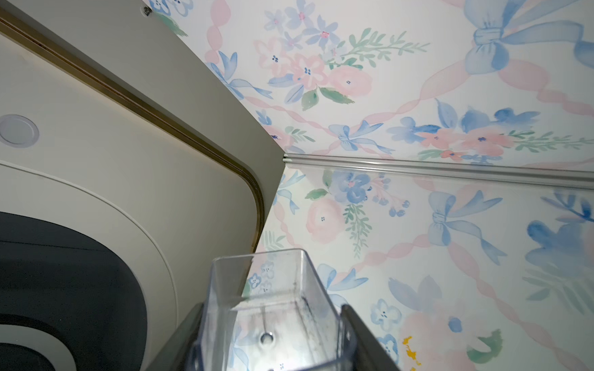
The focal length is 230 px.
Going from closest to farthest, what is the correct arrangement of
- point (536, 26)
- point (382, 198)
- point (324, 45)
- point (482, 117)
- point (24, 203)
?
1. point (536, 26)
2. point (324, 45)
3. point (482, 117)
4. point (382, 198)
5. point (24, 203)

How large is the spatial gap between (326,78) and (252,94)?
23.1 cm

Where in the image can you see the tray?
(269, 317)

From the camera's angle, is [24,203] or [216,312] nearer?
[216,312]

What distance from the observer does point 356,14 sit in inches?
14.31

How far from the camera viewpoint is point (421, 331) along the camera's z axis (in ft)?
1.973

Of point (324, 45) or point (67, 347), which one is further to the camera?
point (67, 347)

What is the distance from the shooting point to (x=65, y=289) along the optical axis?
1.008 meters

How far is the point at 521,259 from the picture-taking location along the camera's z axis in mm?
573

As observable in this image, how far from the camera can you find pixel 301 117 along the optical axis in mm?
675

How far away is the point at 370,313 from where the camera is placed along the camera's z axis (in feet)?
2.162

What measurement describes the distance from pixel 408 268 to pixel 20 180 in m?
1.513

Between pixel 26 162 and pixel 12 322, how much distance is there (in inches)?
25.76

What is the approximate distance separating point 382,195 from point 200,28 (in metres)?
0.658

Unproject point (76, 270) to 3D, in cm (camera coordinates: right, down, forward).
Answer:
(-110.3, 39.9, 104.1)

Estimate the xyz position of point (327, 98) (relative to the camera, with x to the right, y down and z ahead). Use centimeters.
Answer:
(7.0, -20.0, 56.8)

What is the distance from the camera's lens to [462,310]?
0.586 m

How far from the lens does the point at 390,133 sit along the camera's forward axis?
631 mm
